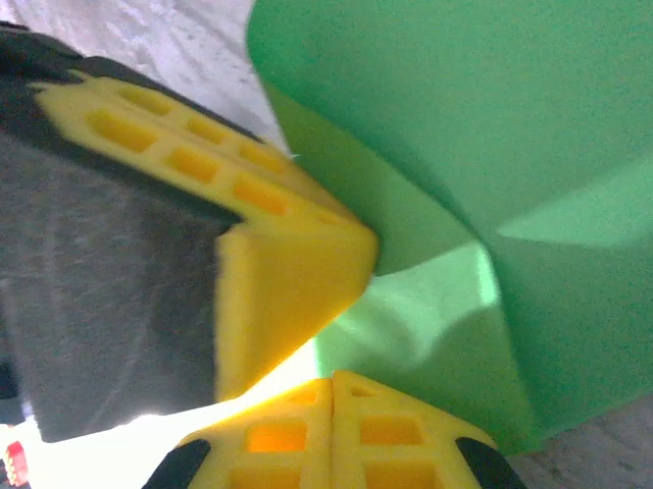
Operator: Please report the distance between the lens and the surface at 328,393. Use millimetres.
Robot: 81 millimetres.
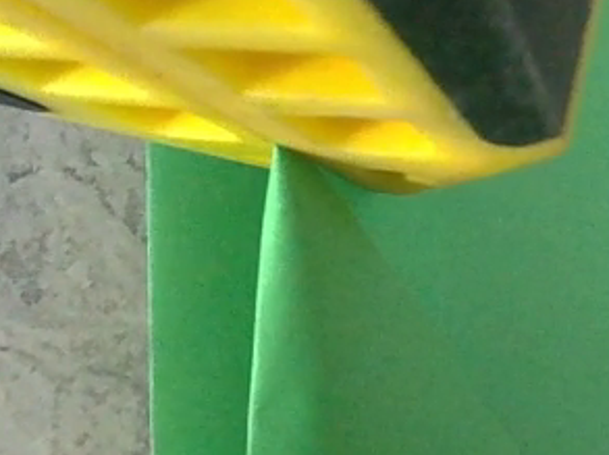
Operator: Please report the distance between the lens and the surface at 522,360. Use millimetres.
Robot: 112 millimetres.
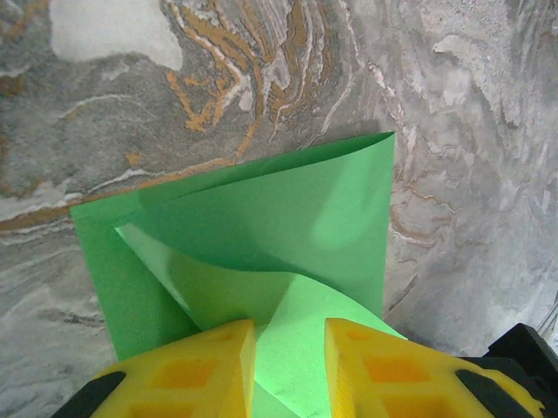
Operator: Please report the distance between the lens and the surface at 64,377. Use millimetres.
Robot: 66 millimetres.
